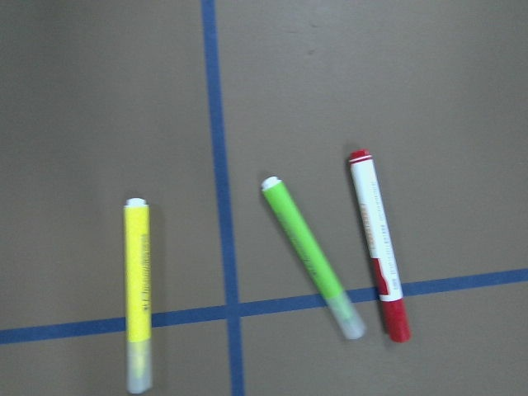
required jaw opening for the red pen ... 0.016 metres
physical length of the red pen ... 0.144 metres
